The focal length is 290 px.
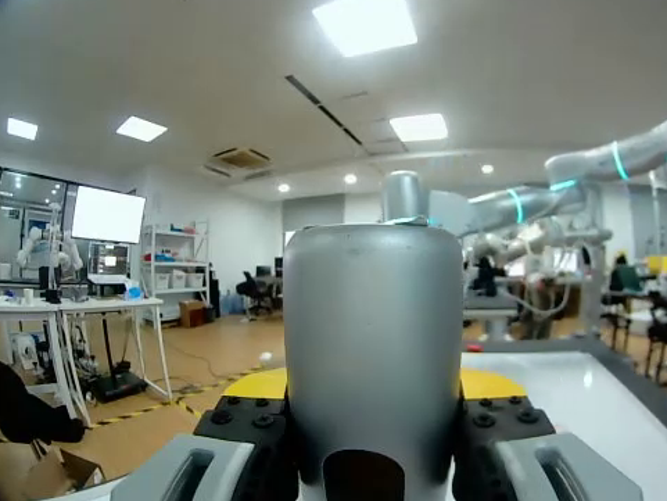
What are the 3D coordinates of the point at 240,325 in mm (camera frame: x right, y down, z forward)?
(-1510, 1184, 4447)

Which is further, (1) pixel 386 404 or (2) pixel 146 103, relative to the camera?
(2) pixel 146 103

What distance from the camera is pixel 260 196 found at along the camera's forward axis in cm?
585.8

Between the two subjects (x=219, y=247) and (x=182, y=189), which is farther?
(x=219, y=247)

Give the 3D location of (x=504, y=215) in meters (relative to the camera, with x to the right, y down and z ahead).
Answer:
(0.416, -0.085, 0.632)

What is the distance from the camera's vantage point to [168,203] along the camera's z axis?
4.38 m

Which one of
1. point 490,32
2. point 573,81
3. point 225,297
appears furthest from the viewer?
point 225,297

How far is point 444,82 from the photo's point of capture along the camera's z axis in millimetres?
2242

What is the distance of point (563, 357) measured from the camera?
20.05 inches

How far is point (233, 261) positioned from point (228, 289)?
0.53m

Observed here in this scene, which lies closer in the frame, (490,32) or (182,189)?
(490,32)

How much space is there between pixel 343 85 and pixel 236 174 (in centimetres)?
304.2

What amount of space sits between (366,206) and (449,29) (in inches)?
154.85

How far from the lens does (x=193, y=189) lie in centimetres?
477.0

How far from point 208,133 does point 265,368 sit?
9.337ft

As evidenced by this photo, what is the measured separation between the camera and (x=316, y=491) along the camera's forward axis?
0.229 feet

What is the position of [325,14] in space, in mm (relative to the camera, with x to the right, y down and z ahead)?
(-124, -1500, 1440)

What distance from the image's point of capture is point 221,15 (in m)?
1.48

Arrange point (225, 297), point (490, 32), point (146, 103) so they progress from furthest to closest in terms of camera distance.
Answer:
point (225, 297) → point (146, 103) → point (490, 32)

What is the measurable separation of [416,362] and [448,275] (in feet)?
0.08

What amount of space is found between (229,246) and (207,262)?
67.1cm

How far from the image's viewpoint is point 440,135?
3.31 m

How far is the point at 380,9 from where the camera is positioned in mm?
1370
